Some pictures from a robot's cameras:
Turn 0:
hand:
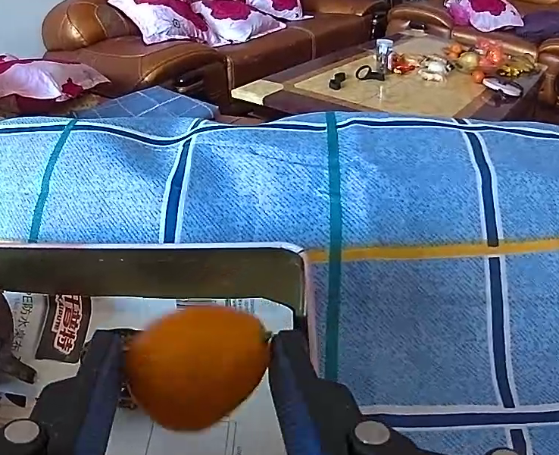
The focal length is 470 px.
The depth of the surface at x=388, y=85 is 1446 millimeters.
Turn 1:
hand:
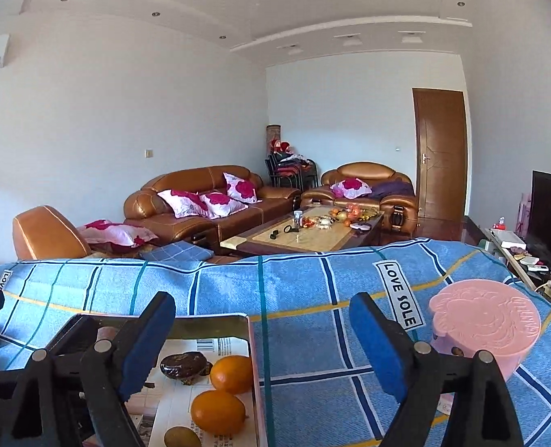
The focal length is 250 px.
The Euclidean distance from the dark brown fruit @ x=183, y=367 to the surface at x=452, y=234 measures 3682 millimeters.
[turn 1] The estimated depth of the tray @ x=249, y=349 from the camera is 184 millimeters.
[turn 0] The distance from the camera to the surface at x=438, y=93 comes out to 1405 millimeters.
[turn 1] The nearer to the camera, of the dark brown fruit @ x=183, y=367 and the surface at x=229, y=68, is the dark brown fruit @ x=183, y=367.
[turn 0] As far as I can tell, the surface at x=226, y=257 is 189 millimeters from the camera.
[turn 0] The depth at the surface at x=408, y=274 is 207 millimeters.
